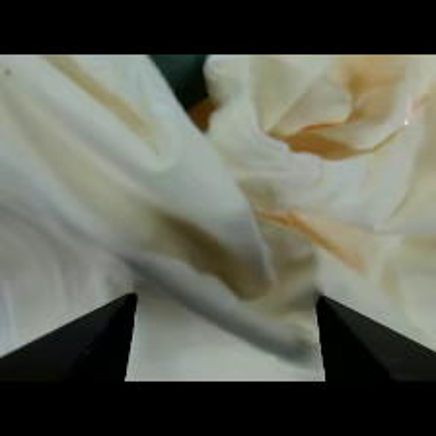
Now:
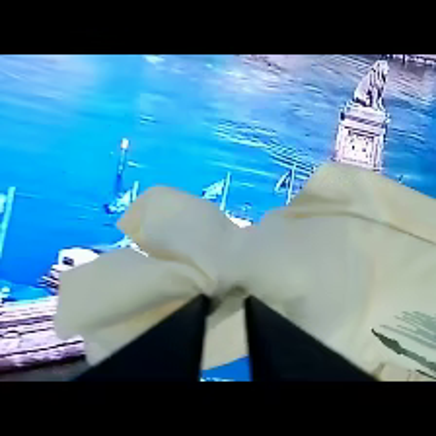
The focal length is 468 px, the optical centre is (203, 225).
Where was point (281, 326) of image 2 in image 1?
on the gripper
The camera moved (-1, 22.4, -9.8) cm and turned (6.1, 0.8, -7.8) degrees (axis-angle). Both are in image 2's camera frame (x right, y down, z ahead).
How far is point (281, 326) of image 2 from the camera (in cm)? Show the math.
Same point in image 1: it moves with the camera, so can't triangulate
Estimated depth: about 13.5 cm
